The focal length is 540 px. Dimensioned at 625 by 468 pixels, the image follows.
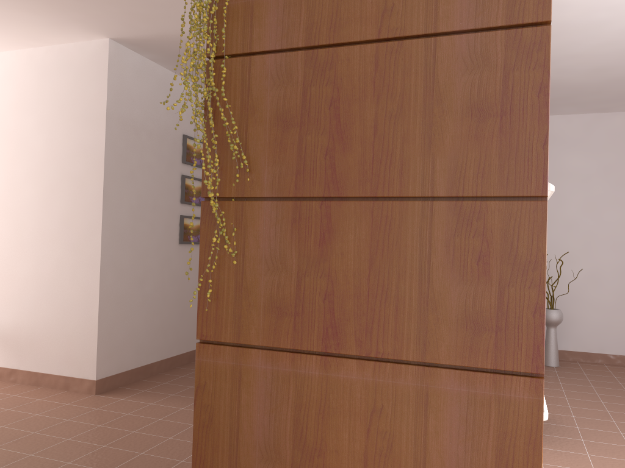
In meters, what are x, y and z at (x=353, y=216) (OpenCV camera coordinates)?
(0.10, -0.04, 1.37)

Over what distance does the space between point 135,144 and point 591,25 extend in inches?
127

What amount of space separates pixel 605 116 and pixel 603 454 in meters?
3.70

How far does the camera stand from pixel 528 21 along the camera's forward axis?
1.24 meters

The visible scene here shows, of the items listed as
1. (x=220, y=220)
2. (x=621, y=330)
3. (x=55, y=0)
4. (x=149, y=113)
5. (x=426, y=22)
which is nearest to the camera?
(x=426, y=22)

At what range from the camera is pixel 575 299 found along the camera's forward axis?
214 inches

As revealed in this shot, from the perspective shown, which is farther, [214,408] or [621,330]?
[621,330]

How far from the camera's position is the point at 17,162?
4064 millimetres

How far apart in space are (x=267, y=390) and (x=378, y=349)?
1.07 feet

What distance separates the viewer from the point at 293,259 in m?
1.43

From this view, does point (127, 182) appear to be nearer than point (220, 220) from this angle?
No

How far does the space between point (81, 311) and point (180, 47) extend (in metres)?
2.76

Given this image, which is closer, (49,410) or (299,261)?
(299,261)

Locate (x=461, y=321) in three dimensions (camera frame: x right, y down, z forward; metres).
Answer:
(0.35, 0.21, 1.27)

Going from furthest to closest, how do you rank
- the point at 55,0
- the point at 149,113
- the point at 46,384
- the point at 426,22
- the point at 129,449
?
the point at 149,113 > the point at 46,384 > the point at 55,0 > the point at 129,449 > the point at 426,22

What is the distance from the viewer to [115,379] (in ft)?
12.9

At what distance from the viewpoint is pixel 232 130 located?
4.92ft

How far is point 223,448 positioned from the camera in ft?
4.85

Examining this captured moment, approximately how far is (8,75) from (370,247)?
3912 millimetres

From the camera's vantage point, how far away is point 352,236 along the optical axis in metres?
1.37

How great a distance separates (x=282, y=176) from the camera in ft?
4.73

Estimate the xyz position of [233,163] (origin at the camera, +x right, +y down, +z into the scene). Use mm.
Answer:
(-218, -196, 1494)

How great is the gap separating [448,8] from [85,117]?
3.22 meters
